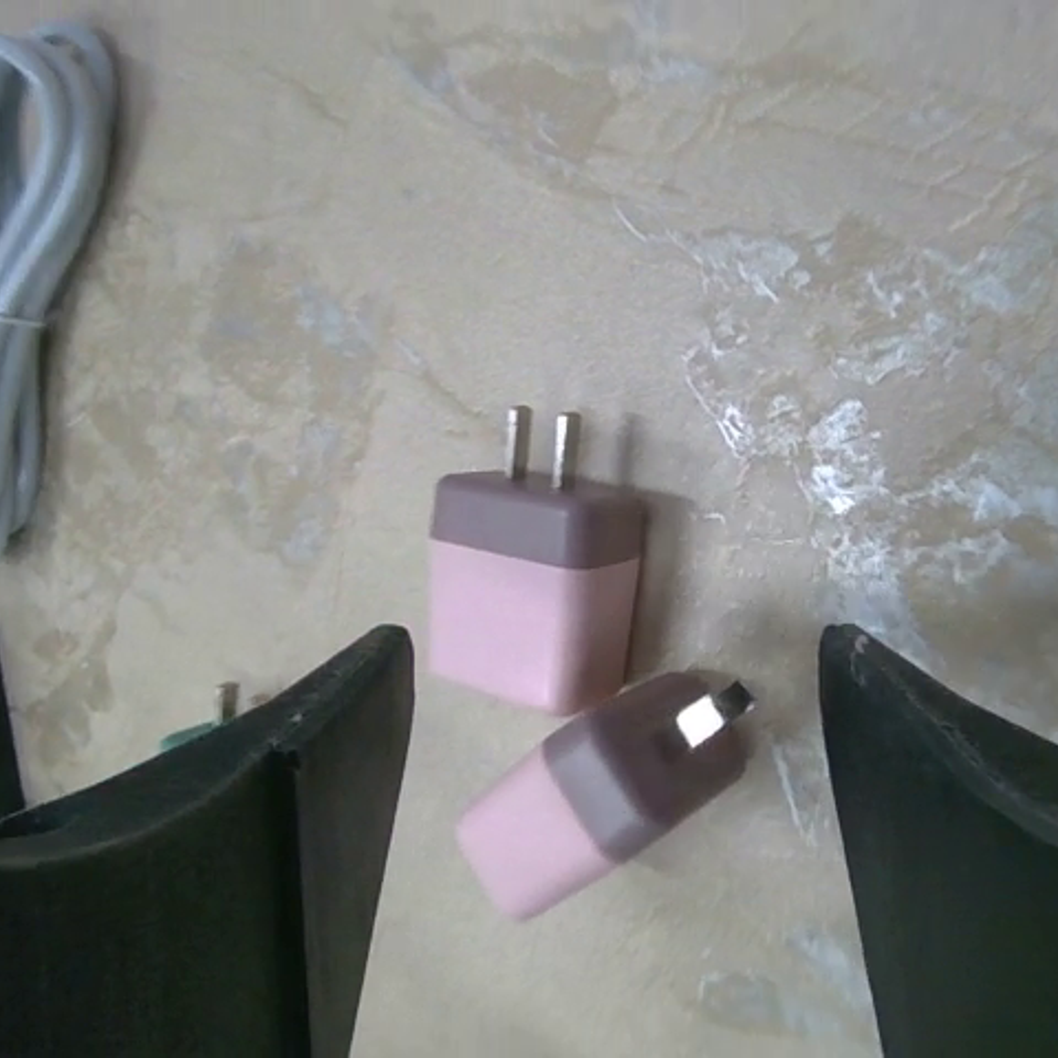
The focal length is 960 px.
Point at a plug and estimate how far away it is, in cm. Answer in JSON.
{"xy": [541, 534], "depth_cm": 19.2}
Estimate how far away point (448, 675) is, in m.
0.209
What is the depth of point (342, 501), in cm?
25.6
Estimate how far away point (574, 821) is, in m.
0.175
